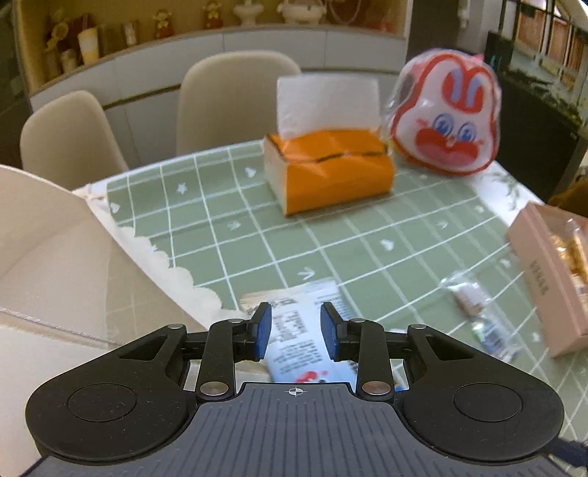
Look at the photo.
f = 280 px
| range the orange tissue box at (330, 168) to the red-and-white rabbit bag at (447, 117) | 22.4 centimeters. |
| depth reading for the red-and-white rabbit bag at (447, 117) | 34.0 centimeters. |
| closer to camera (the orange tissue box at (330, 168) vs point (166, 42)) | The orange tissue box at (330, 168). |
